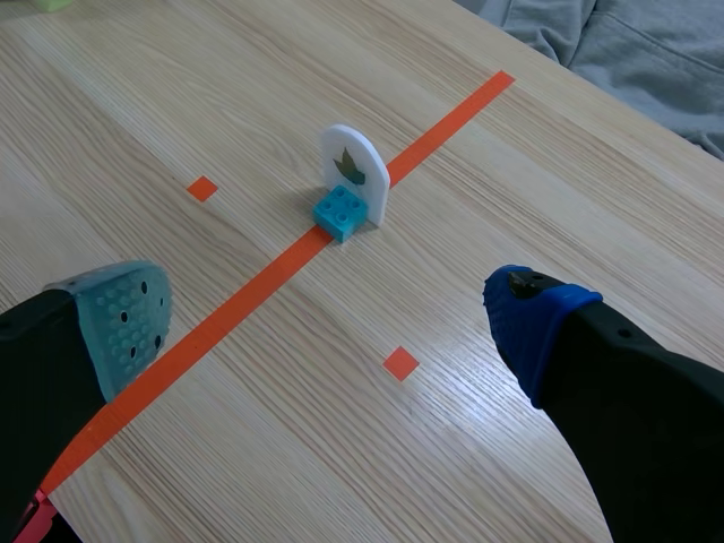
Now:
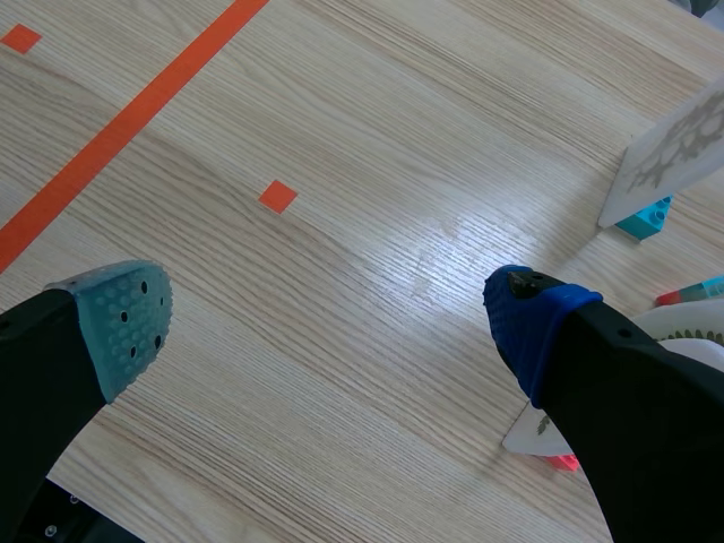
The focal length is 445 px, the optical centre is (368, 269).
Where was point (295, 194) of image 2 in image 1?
[417, 363]
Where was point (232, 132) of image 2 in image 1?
[366, 294]
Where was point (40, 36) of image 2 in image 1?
[217, 188]
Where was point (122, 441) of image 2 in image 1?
out of view
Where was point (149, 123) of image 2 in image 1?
[295, 277]
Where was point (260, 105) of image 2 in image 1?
[393, 270]
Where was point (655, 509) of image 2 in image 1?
on the gripper
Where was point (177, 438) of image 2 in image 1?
out of view
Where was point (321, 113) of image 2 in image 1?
[448, 285]
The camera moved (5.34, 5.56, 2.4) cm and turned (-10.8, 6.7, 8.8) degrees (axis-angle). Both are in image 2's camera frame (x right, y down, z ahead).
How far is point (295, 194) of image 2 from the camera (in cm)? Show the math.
In image 1: (417, 363)
Lens distortion: small
Corrected for the turn = (417, 363) rotated by (10.8, -6.7, -8.8) degrees = (371, 273)
Shift in y = 273 − 194 = 79 px
Pixels from centre = 273 − 269 = 4 px
Depth = (focal length × move down − pixels from centre × move ahead) / shift = (445 × 5.56 − 4 × 2.4) / 79 = (2474.2 − 9.6) / 79 = 2464.6 / 79 = 31.2 cm
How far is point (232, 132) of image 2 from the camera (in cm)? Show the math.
In image 1: (366, 294)
Lens distortion: small
Corrected for the turn = (366, 294) rotated by (10.8, -6.7, -8.8) degrees = (311, 214)
Shift in y = 214 − 132 = 82 px
Pixels from centre = 214 − 269 = -55 px
Depth = (focal length × move down − pixels from centre × move ahead) / shift = (445 × 5.56 − (-55) × 2.4) / 82 = (2474.2 − (-132)) / 82 = 2606.2 / 82 = 31.8 cm
